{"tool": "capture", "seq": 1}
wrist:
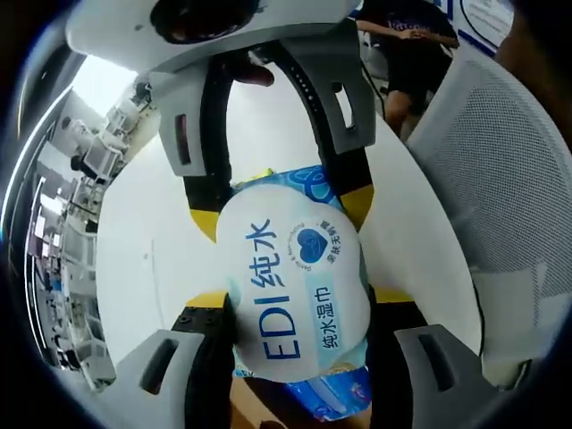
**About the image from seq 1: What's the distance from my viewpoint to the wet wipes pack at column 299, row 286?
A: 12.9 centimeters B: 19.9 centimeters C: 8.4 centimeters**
C

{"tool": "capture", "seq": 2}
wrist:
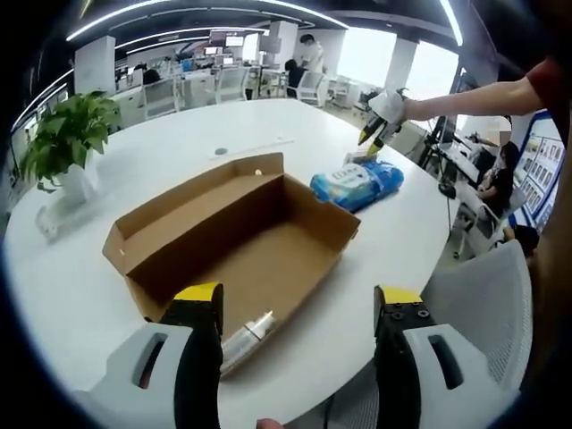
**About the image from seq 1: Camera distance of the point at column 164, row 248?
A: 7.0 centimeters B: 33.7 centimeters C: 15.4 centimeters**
B

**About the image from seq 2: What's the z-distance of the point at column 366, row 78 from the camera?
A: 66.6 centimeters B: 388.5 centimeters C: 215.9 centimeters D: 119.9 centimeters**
B

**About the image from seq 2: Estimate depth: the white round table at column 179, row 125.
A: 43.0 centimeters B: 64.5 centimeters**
B

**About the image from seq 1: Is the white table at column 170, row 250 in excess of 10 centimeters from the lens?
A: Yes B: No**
A

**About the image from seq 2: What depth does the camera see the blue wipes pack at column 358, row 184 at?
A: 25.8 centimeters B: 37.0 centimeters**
B

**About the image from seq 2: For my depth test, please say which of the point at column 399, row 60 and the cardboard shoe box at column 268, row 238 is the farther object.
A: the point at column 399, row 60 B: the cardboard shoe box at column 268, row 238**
A

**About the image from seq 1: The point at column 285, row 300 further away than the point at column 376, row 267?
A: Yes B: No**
B

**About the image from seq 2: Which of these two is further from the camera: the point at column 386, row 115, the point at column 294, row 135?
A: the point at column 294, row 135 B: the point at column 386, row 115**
A

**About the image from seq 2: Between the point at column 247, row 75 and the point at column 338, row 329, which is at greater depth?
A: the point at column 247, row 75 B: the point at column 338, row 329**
A

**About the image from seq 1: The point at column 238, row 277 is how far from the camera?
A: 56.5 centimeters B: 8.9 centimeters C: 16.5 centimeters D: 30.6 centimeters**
B

